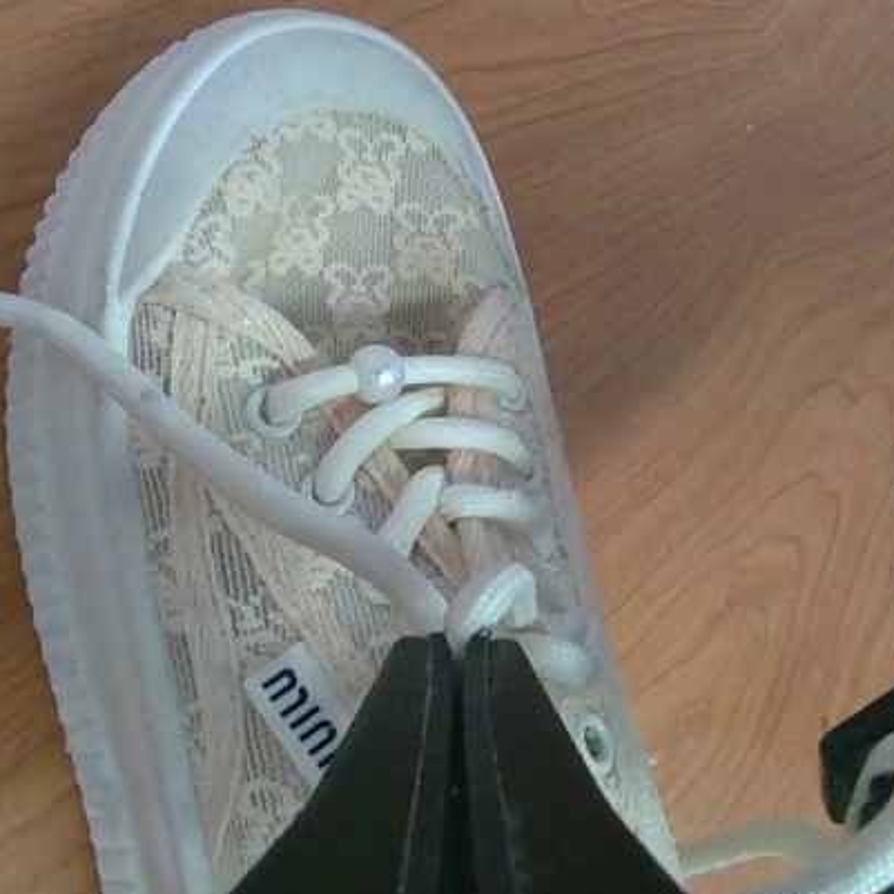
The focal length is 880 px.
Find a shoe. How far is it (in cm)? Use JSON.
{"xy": [286, 435], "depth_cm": 13.9}
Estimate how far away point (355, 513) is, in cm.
13.6
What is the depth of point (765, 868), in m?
0.227
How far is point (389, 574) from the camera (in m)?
0.105
